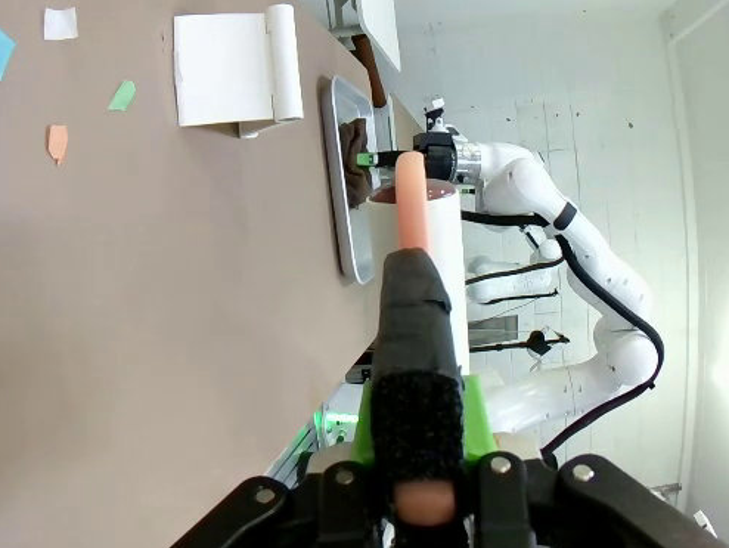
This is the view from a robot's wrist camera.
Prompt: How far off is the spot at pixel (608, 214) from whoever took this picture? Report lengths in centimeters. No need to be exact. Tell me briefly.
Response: The z-distance from the camera to the spot at pixel (608, 214) is 374 cm.

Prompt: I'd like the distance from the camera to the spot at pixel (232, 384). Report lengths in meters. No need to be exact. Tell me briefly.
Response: The range from the camera to the spot at pixel (232, 384) is 0.50 m.

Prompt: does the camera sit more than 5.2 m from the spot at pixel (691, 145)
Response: no

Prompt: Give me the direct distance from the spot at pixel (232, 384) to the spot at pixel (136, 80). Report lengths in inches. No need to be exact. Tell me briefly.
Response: The spot at pixel (232, 384) and the spot at pixel (136, 80) are 11 in apart.

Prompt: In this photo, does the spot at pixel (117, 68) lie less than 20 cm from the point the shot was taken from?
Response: no

